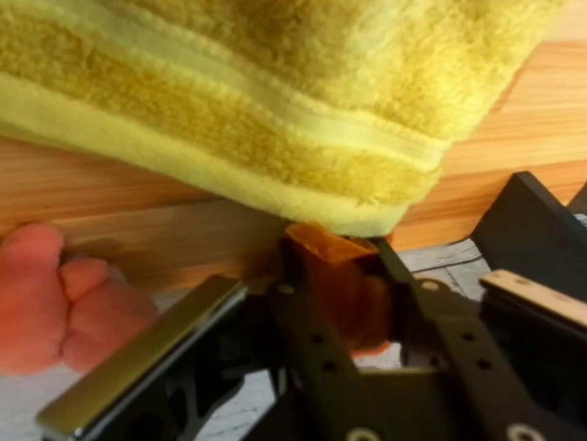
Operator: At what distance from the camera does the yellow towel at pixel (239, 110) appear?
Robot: 11 centimetres
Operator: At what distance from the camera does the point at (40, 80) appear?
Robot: 10 centimetres
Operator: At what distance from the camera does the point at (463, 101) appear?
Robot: 13 centimetres
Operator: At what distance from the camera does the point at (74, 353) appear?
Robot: 14 centimetres
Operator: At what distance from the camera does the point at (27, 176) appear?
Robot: 12 centimetres
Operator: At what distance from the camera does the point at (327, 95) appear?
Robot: 11 centimetres
